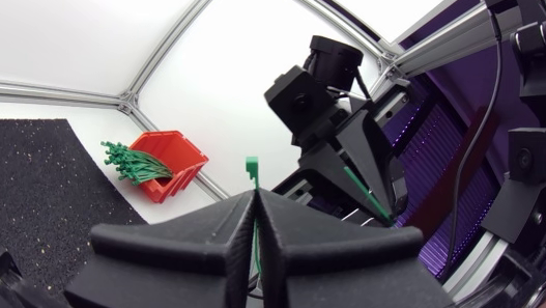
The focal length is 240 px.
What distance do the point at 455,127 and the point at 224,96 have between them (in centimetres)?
287.9

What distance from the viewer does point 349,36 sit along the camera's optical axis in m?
0.740

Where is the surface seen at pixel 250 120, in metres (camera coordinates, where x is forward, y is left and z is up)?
(0.801, 0.078, 0.114)

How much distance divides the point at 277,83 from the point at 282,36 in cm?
65.9

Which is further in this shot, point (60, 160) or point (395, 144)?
point (395, 144)

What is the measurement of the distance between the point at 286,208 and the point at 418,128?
2794 millimetres

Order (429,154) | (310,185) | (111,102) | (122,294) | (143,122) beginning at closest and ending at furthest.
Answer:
1. (122,294)
2. (310,185)
3. (111,102)
4. (143,122)
5. (429,154)

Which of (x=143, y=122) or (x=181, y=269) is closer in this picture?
(x=181, y=269)

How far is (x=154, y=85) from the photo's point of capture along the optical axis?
80.1 centimetres

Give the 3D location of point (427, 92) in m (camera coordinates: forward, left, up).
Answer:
(2.336, -1.890, 0.680)

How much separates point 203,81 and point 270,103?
68.8 cm

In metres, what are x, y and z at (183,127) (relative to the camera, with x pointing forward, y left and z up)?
(0.817, 0.327, 0.096)

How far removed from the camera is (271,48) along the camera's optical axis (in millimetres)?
761

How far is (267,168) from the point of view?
0.820m

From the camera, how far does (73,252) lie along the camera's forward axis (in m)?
0.239

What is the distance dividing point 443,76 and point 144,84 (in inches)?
108.28

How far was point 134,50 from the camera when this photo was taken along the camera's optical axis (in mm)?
660

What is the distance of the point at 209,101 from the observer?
799 millimetres

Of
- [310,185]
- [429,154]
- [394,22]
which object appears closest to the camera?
[310,185]

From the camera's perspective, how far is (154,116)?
81.8 cm

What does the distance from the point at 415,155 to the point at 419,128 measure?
12.25 inches

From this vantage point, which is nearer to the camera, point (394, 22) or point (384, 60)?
point (394, 22)

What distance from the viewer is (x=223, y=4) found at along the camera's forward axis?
74.5cm
